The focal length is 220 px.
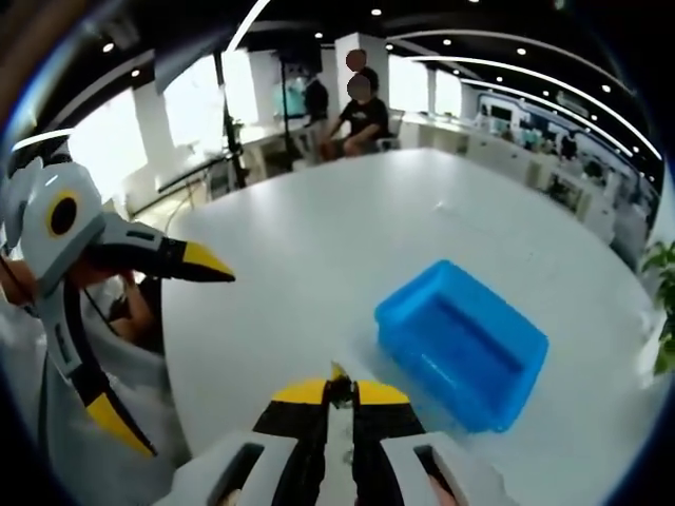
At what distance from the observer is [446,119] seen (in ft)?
11.076

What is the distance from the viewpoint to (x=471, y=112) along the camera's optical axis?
371.5 cm

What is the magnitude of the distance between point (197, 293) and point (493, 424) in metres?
0.402

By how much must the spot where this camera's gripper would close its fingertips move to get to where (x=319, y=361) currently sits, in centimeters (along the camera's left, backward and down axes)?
(2.6, -9.6, 3.5)

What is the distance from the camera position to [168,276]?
139mm

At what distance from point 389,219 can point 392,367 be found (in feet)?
0.953

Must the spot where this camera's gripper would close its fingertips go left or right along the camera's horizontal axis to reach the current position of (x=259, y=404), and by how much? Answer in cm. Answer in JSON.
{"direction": "left", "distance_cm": 8.4}

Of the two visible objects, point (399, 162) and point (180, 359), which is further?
point (399, 162)

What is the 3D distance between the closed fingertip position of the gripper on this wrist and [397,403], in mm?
55

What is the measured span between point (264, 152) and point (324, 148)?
908mm

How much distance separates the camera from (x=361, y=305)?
0.274 meters

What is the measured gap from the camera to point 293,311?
0.892 ft

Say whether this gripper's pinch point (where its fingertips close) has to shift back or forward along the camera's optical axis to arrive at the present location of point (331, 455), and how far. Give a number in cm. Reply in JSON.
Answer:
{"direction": "forward", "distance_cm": 2.2}

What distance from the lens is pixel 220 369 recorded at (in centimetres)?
21.0

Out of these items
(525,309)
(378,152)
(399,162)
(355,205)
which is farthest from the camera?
(378,152)

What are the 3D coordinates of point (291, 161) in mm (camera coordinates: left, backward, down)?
(417, -1729, -920)

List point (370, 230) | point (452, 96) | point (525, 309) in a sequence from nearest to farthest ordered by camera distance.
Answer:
point (525, 309) < point (370, 230) < point (452, 96)

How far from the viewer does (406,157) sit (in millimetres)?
775

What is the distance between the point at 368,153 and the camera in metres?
1.730

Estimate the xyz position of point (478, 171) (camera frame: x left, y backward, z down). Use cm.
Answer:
(-54.3, -69.6, -38.5)

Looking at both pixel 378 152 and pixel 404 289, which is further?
pixel 378 152

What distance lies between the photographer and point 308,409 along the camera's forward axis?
0.234 feet

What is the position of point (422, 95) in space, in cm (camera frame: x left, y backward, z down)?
(-177.3, -349.8, -375.5)

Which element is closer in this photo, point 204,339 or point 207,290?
point 204,339

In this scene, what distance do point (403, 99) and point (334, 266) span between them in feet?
15.962

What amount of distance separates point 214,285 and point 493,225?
0.557 meters

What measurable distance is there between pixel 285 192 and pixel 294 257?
11.07 inches
